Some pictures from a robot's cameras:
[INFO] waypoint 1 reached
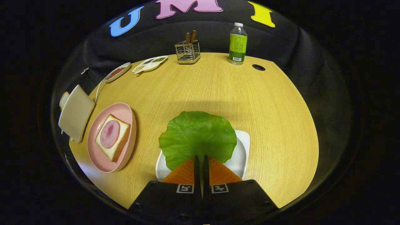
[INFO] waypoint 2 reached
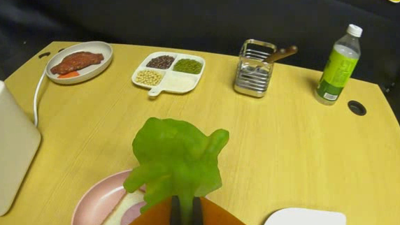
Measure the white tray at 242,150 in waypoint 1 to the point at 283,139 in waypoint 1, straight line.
0.111 metres
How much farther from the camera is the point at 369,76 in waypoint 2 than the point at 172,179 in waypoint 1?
0.597 metres
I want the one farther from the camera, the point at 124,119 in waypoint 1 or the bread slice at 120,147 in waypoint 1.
the point at 124,119 in waypoint 1
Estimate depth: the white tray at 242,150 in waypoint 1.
0.151 metres
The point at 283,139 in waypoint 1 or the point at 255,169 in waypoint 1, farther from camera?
the point at 283,139 in waypoint 1
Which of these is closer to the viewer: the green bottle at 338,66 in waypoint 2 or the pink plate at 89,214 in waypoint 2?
the pink plate
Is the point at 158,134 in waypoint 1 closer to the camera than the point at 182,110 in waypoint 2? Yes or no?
yes
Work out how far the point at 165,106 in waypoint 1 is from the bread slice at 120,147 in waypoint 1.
0.152 metres
